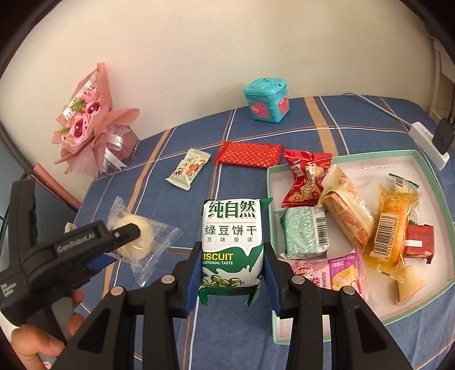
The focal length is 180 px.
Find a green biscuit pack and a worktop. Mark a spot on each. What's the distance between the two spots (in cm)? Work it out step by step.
Green biscuit pack: pixel (232, 242), depth: about 10.7 cm
Worktop: pixel (242, 341), depth: about 16.2 cm
Offset across the image: about 14.6 cm
Depth offset = 16.2 - 10.7 = 5.5 cm
Total distance = sqrt(offset across the image^2 + depth offset^2) = sqrt(14.6^2 + 5.5^2) = 15.6 cm
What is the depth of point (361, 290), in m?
0.13
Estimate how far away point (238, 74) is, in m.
0.36
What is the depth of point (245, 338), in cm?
16.3
